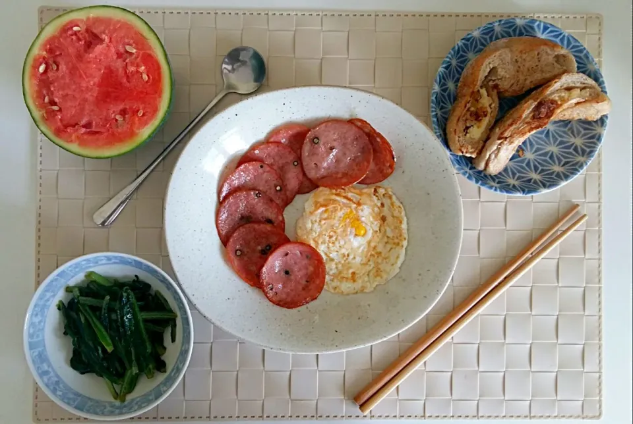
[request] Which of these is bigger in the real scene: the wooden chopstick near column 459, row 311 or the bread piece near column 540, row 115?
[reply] wooden chopstick
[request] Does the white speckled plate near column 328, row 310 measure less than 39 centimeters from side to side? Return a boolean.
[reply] true
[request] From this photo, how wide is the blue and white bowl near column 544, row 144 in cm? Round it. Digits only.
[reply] 14
